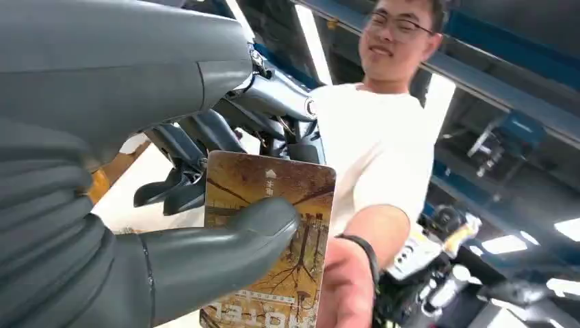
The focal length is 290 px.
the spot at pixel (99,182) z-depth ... 51.9 cm
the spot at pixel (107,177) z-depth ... 52.7 cm
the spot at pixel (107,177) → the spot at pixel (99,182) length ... 1.5 cm
